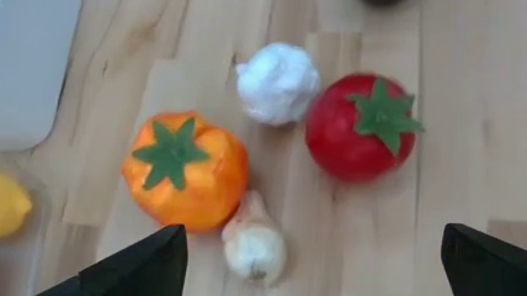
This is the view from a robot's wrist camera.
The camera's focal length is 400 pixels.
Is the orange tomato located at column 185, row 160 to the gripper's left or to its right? left
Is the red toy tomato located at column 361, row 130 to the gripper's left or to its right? right
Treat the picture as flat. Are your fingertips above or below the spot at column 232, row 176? below
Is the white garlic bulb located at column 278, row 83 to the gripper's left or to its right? left
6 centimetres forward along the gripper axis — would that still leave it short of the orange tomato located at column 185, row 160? yes
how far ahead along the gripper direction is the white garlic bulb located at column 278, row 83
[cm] approx. 17.2 centimetres
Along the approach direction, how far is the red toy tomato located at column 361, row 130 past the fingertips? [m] approx. 0.118 metres
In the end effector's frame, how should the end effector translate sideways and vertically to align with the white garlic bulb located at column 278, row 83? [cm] left 1.0 centimetres; up 2.3 centimetres
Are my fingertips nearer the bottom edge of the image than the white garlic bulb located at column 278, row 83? yes
